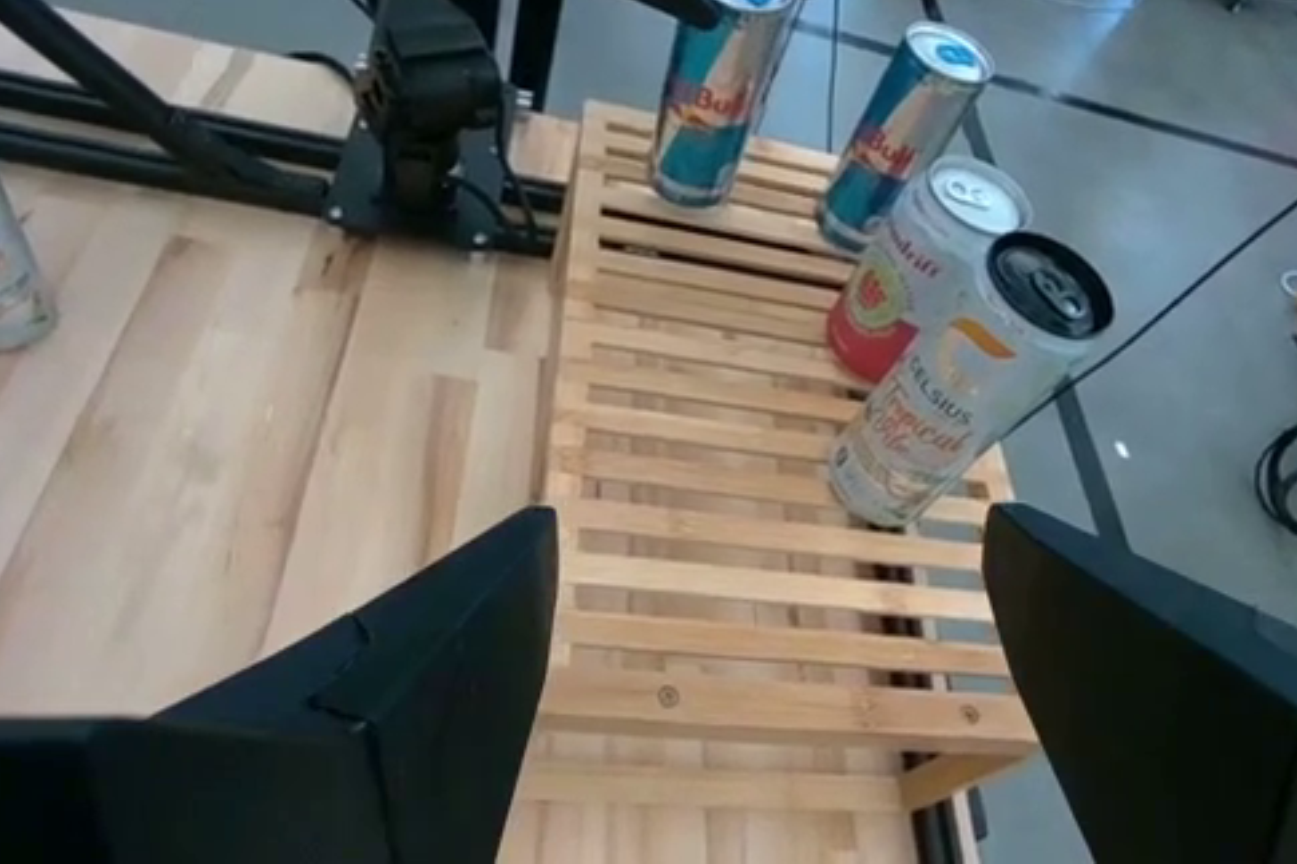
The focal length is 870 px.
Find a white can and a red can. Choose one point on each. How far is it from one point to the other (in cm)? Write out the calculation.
White can: pixel (982, 365), depth ≈ 33.8 cm
Red can: pixel (964, 207), depth ≈ 41.2 cm
Difference in the image plane ≈ 7.8 cm
Depth difference = 41.2 − 33.8 = 7.4 cm
Straight-line distance = √(difference in the image plane² + depth difference²) = √(7.8² + 7.4²) = 10.8 cm
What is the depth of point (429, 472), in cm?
57.1
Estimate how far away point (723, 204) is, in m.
0.543
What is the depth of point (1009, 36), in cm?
311.6
